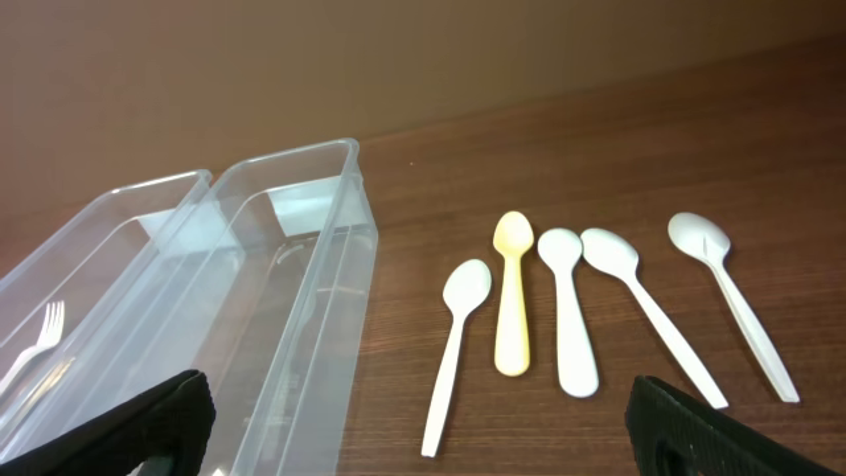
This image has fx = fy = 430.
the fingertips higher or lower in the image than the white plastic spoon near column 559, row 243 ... lower
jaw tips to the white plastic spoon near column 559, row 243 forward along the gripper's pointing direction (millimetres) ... 238
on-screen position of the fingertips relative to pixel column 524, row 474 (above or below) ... above
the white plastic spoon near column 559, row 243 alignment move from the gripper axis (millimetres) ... right 110, down 76
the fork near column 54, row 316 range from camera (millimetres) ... 359
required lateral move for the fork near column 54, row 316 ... left
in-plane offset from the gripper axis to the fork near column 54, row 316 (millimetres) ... left 310, down 140
